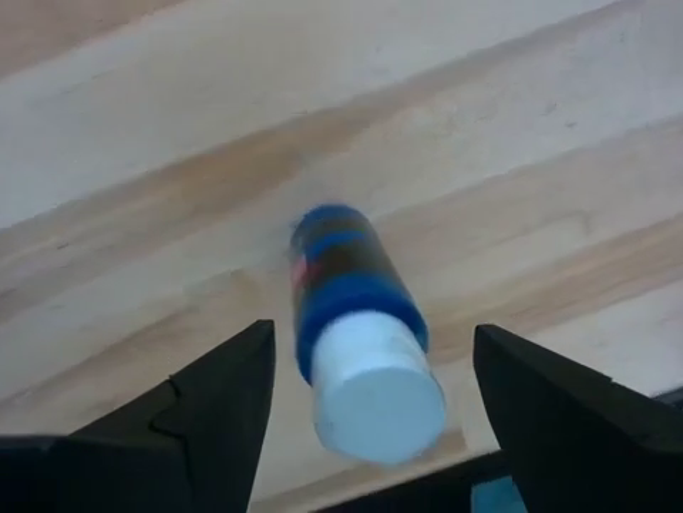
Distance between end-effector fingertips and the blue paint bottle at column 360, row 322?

9 millimetres

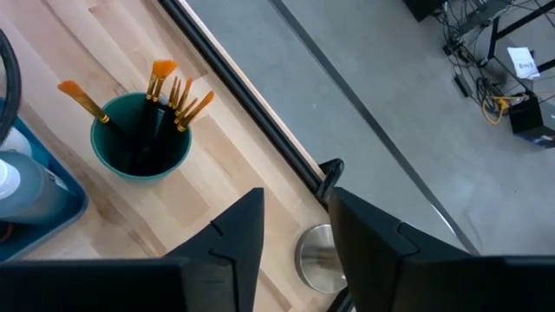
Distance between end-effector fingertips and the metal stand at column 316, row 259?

336 millimetres

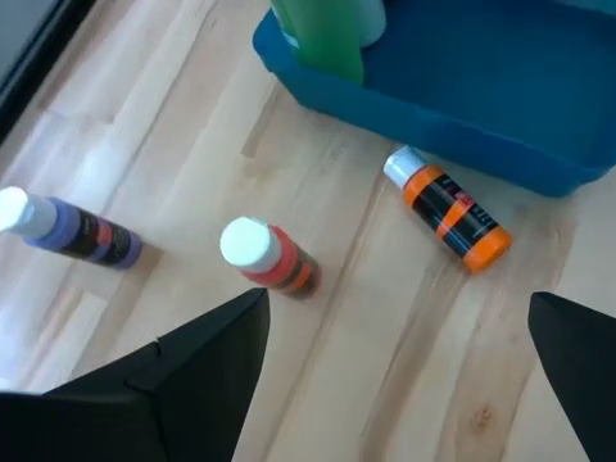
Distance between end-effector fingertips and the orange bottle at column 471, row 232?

167 millimetres

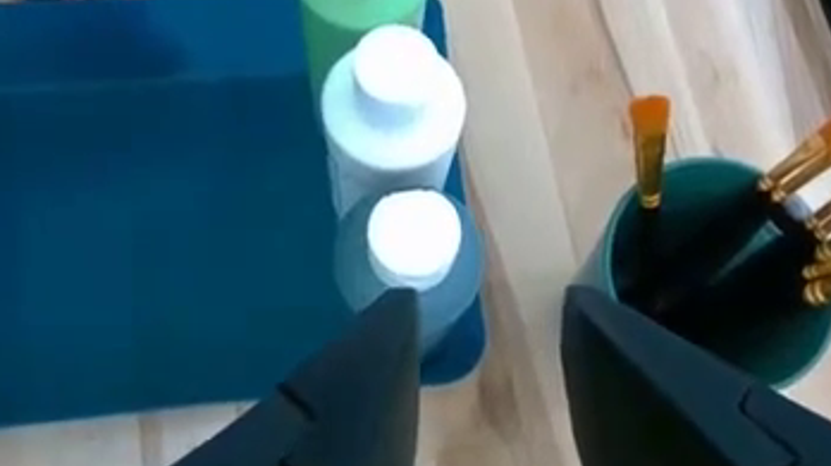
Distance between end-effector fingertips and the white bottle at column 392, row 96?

140 millimetres

